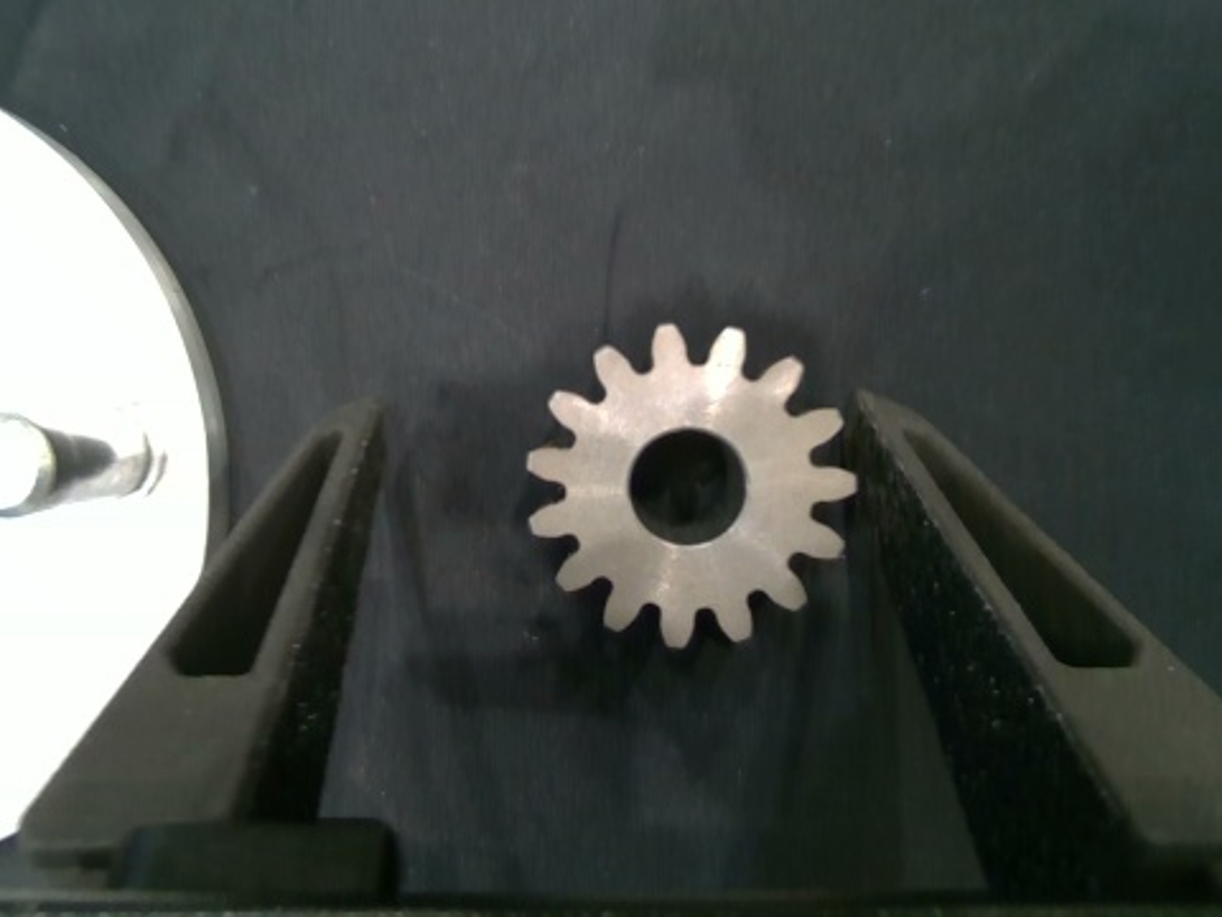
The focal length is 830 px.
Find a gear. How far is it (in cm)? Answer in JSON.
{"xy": [688, 475], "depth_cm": 12.9}
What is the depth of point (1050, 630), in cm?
8.8
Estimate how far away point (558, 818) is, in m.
0.138
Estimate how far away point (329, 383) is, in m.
0.136
